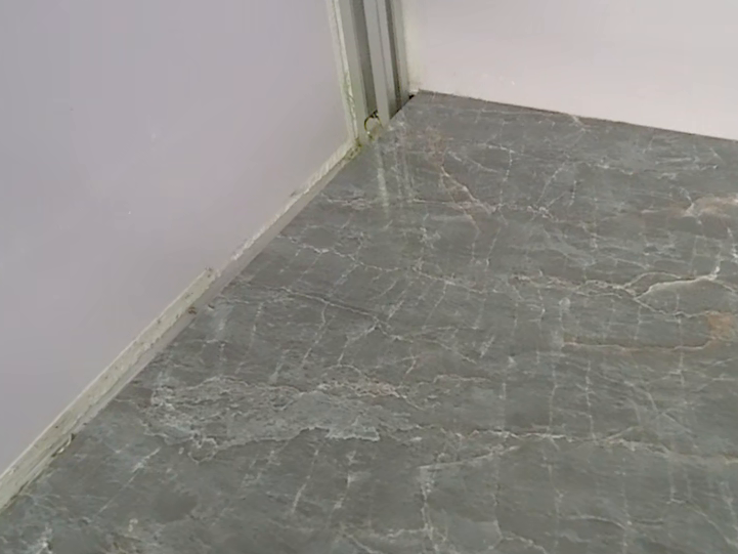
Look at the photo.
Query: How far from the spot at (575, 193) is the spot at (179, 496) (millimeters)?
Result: Estimated: 239 millimeters.
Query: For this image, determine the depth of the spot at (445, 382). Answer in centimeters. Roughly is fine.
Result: 27 centimeters from the camera.
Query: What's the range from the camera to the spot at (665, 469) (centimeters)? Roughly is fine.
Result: Roughly 23 centimeters from the viewpoint.
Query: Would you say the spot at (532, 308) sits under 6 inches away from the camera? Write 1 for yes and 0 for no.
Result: 0
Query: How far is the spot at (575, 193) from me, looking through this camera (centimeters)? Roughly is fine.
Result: Roughly 36 centimeters.
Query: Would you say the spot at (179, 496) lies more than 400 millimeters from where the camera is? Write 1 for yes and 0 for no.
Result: 0
